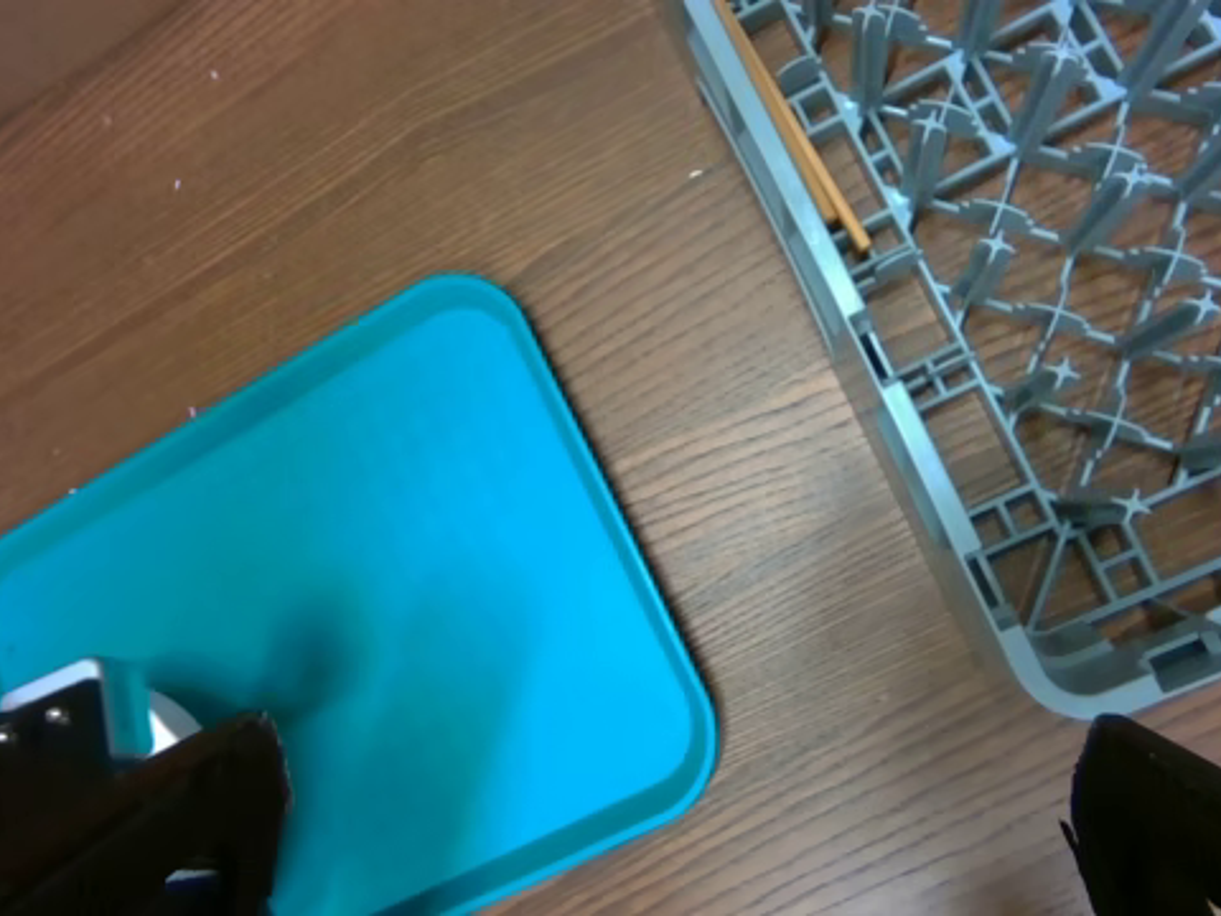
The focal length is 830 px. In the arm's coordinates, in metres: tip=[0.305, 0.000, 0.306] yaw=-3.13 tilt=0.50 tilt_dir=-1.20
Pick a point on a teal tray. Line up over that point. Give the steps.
Teal tray: pixel (354, 563)
Spot straight below the gripper: (801, 552)
Gap right in the image: about -0.243 m
Gap up in the image: about -0.012 m
Image right, in the arm's axes = (cos(yaw), sin(yaw)) = (cos(-3.13), sin(-3.13)) = (-1.000, -0.012)
Image up, in the arm's axes = (-sin(yaw), cos(yaw)) = (0.012, -1.000)
Move = gap right * image right + gap up * image up = -0.243 * (-1.000, -0.012) + (-0.012) * (0.012, -1.000) = (0.243, 0.015) m
Target = tip + move = (0.305, 0.000) + (0.243, 0.015) = (0.548, 0.015) m
Distance to move = sqrt(0.243^2 + 0.015^2) = 0.243 m
Lined up before the move (within 0.02 m)? 0.243 >= 0.02, so no
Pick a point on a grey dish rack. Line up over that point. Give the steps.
Grey dish rack: pixel (1219, 403)
Spot straight below the gripper: (801, 552)
Gap right in the image: about 0.180 m
Gap up in the image: about 0.068 m
Image right, in the arm's axes = (cos(yaw), sin(yaw)) = (cos(-3.13), sin(-3.13)) = (-1.000, -0.012)
Image up, in the arm's axes = (-sin(yaw), cos(yaw)) = (0.012, -1.000)
Move = gap right * image right + gap up * image up = 0.180 * (-1.000, -0.012) + 0.068 * (0.012, -1.000) = (-0.179, -0.070) m
Target = tip + move = (0.305, 0.000) + (-0.179, -0.070) = (0.126, -0.070) m
Distance to move = sqrt((-0.179)^2 + (-0.070)^2) = 0.192 m
Lined up before the move (within 0.02 m)? 0.192 >= 0.02, so no
